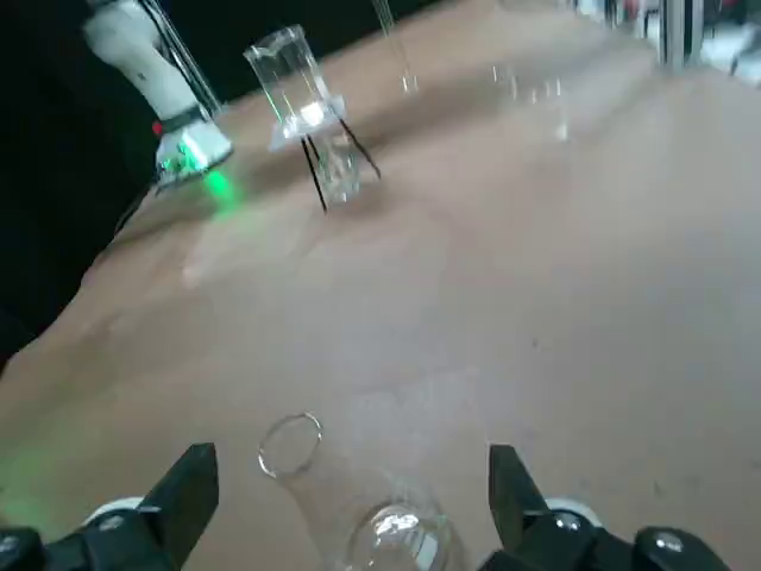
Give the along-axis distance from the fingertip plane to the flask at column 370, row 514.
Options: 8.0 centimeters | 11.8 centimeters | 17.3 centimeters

17.3 centimeters

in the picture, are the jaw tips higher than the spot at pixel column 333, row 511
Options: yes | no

yes

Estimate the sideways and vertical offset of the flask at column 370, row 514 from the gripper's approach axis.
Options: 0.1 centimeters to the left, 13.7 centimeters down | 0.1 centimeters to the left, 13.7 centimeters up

0.1 centimeters to the left, 13.7 centimeters down

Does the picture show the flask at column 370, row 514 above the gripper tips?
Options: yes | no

no

